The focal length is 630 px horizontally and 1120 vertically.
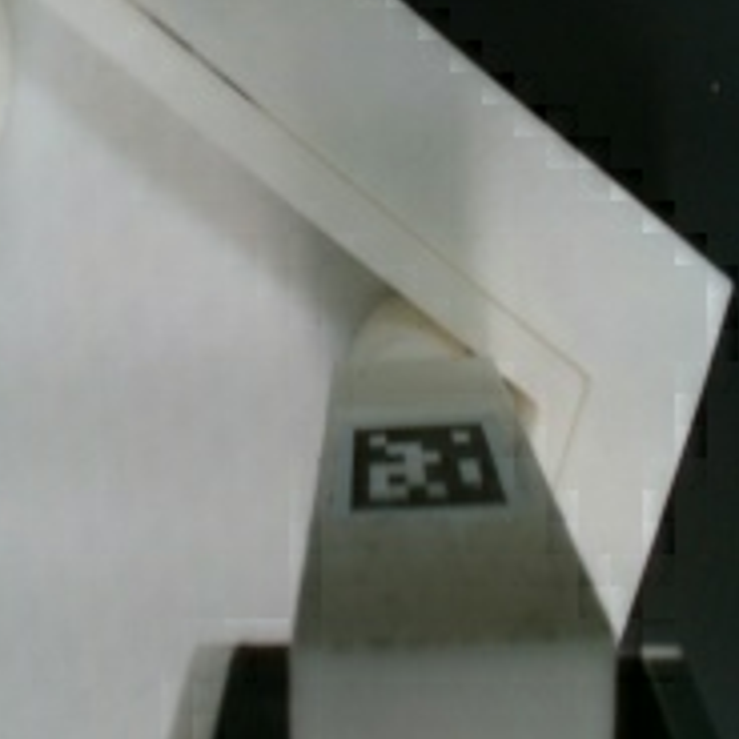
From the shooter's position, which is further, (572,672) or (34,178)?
(34,178)

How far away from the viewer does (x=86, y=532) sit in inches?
6.19

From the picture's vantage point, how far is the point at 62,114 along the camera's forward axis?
14.3 centimetres

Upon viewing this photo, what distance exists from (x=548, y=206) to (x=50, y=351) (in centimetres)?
11.4

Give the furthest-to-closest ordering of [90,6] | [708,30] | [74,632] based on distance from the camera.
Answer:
[74,632] → [708,30] → [90,6]

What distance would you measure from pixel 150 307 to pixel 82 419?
23 mm

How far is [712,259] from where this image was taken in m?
0.144

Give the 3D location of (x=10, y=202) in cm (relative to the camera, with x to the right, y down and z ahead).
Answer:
(-8.1, -2.1, 14.6)

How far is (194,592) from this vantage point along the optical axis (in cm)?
15.9

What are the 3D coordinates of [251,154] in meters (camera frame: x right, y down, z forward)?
(-0.022, -0.022, 0.117)

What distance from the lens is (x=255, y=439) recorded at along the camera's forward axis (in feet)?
0.499

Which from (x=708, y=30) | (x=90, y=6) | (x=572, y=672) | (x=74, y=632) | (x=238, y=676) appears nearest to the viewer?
(x=572, y=672)

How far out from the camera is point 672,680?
81 millimetres

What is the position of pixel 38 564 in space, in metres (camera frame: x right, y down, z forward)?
(-0.081, 0.027, 0.159)

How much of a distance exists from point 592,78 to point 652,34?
1.4 cm

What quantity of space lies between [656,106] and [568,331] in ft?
0.144

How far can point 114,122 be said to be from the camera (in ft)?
0.467

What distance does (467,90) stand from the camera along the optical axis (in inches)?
4.48

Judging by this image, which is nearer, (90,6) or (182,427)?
(90,6)

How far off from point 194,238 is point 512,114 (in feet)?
0.241

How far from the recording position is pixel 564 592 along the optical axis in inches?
2.50

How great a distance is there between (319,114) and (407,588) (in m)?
0.065
